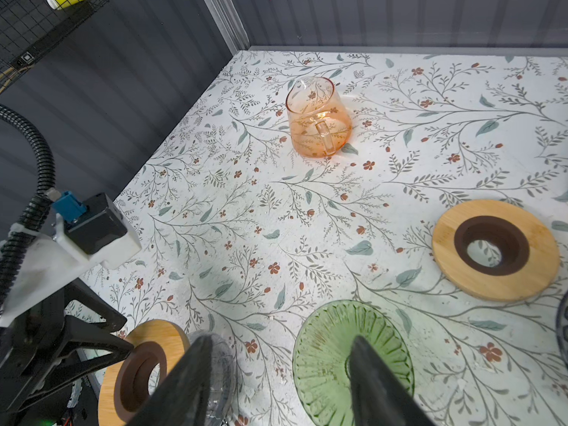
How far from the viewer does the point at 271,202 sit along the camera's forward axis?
1.380 ft

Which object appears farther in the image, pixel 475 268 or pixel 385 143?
pixel 385 143

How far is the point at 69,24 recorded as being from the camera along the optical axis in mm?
360

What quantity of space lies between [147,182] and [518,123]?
66.6 centimetres

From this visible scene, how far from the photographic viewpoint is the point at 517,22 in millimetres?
382

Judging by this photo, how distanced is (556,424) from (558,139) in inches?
10.97

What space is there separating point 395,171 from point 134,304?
1.508ft

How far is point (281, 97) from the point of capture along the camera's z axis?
539 mm

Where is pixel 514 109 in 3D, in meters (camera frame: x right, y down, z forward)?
(0.307, -0.129, 0.339)

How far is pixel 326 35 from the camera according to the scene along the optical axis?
22.88 inches

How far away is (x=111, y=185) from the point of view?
61.8 centimetres

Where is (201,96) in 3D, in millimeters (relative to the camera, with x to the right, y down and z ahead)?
(-221, -292, 669)

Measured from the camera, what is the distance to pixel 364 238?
1.102ft

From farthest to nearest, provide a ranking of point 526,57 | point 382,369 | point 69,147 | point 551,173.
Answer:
point 69,147 → point 526,57 → point 551,173 → point 382,369

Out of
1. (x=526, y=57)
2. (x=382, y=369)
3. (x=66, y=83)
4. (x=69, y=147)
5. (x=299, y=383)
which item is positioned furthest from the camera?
(x=69, y=147)

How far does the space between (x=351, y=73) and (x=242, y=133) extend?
244 mm

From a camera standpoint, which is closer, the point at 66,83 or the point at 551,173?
the point at 551,173

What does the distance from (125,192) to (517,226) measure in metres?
0.695

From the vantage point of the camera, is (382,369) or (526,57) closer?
(382,369)

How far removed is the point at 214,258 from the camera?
0.412m

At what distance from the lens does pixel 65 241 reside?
17.2cm

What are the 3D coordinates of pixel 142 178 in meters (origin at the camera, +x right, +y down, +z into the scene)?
(-0.335, -0.078, 0.596)

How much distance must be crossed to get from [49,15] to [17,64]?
0.078 meters
